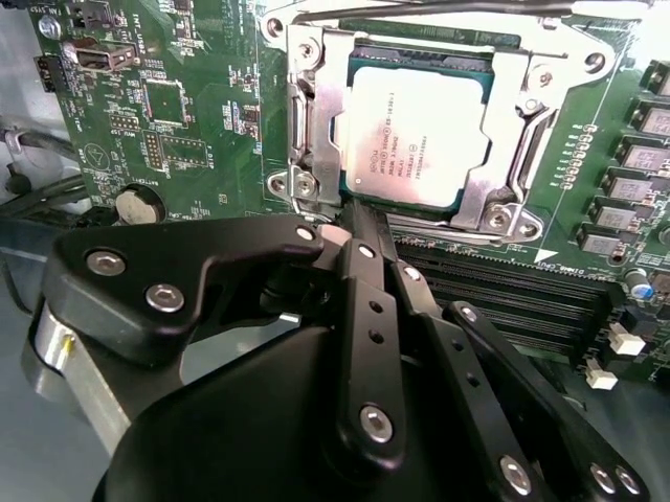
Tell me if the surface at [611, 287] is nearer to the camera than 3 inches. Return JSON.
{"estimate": false}

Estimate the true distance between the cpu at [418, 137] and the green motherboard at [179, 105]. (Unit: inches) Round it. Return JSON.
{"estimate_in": 4}

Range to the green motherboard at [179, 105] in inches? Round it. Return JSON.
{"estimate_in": 6}

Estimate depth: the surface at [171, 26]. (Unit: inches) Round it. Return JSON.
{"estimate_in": 6}

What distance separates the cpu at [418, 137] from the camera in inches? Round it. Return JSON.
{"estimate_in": 5}

